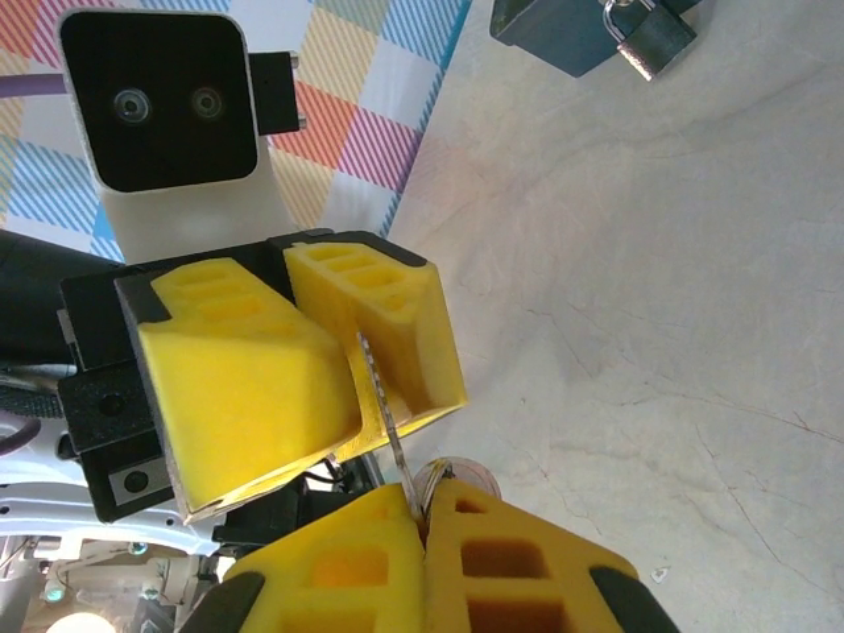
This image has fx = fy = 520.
How far is the padlock @ (x=641, y=44) in front of your fingers, counting only the direction they point? Answer: About 26.3cm
How far are the gripper fingertips from the key @ (x=387, y=422)? Answer: About 2.1cm
What's the left-right and up-down distance between where the gripper is pointing and the padlock @ (x=641, y=44)? Answer: Right 12.5cm, up 8.3cm
